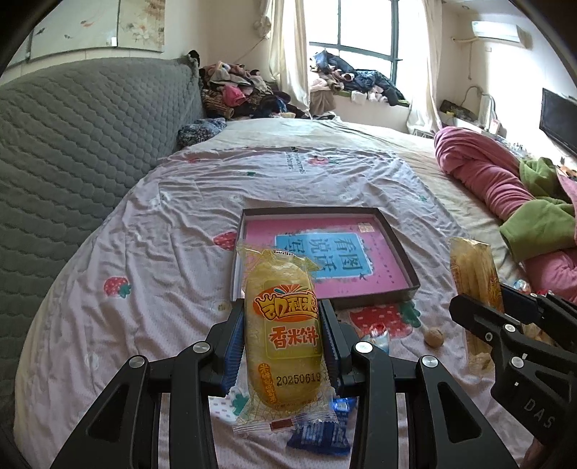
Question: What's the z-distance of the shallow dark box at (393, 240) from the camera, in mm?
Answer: about 404mm

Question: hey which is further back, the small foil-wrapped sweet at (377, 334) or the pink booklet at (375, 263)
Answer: the pink booklet

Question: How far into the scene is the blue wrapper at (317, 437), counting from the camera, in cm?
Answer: about 16.9cm

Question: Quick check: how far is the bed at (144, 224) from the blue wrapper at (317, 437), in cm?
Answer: about 53.7cm

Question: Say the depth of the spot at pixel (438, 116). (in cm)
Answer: about 184.7cm

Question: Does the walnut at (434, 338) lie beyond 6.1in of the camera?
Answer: yes

